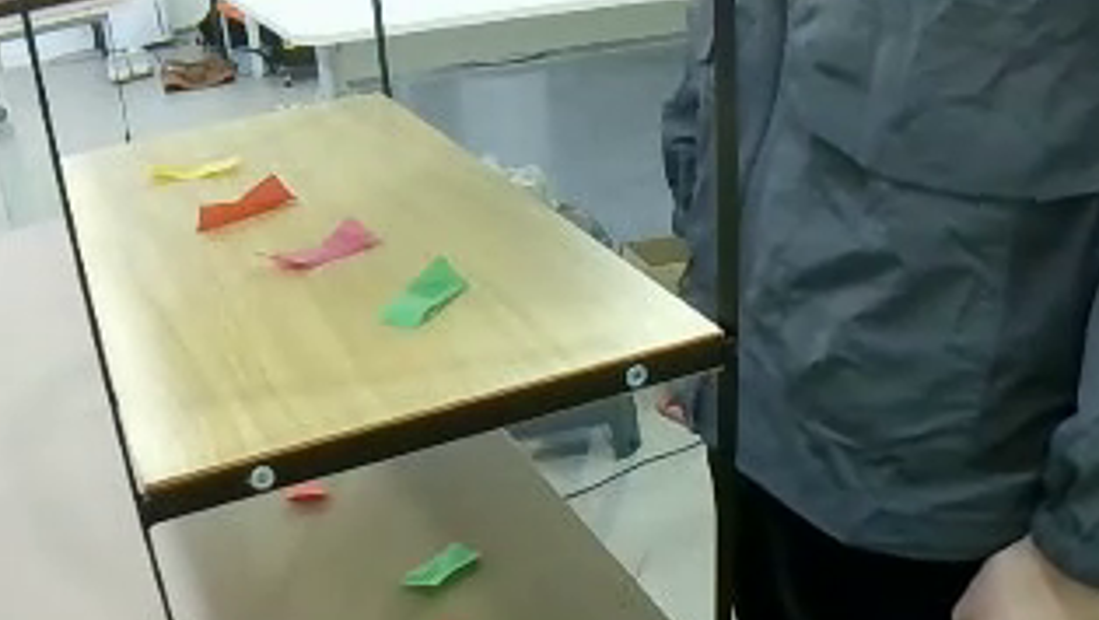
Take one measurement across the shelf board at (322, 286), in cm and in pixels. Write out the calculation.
Real size ~ 20.2 cm
Endpoints: (100, 342), (572, 224)
Size in pixels = sqrt((572 - 100)**2 + (342 - 224)**2) = 487 px
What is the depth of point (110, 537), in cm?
63.5
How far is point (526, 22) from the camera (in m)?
1.857
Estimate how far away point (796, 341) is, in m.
0.596
